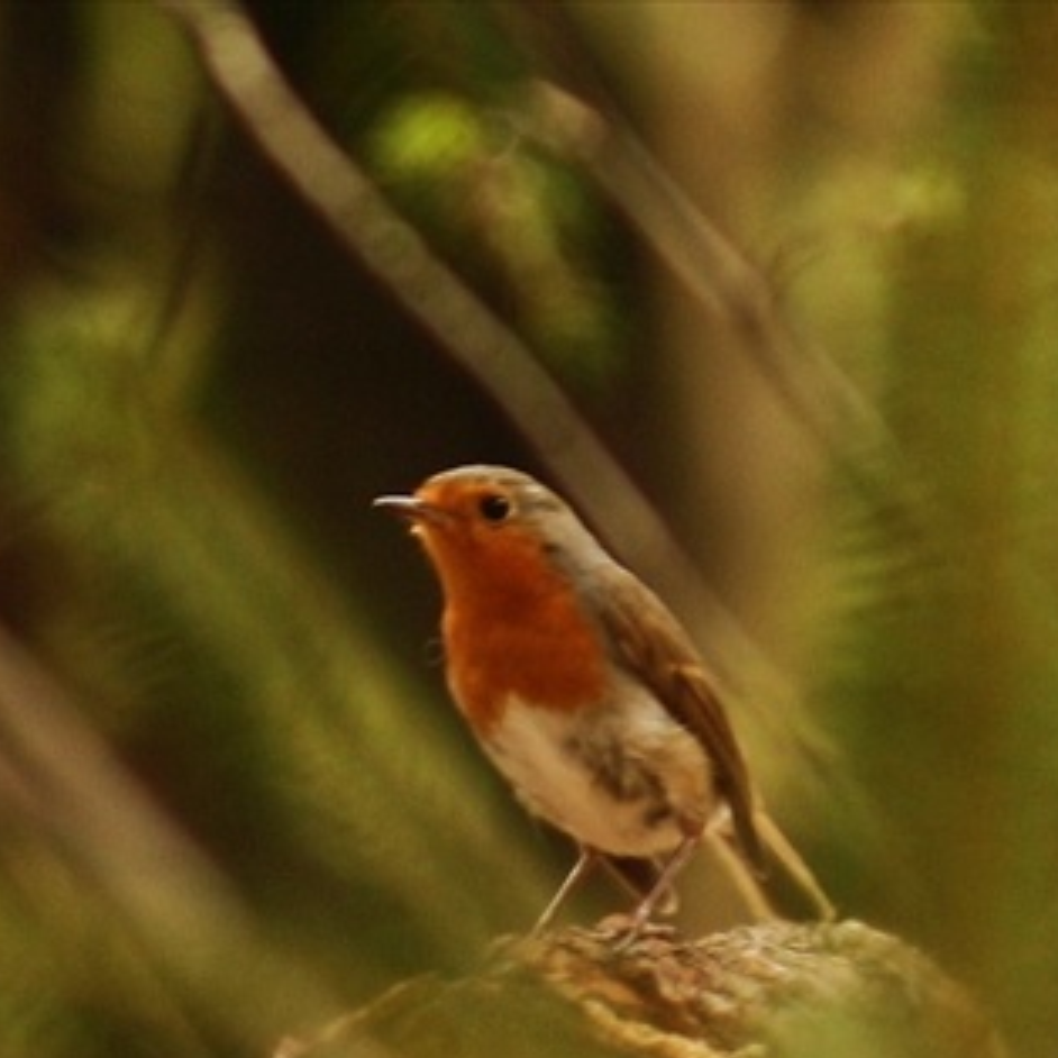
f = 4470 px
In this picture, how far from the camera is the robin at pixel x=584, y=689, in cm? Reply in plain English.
The robin at pixel x=584, y=689 is at a depth of 98.5 centimetres.
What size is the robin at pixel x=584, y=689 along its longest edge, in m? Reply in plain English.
Measured along its longest side, the robin at pixel x=584, y=689 is about 0.128 metres.
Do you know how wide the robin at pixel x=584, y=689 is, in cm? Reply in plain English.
Measured across, the robin at pixel x=584, y=689 comes to 5.0 centimetres.
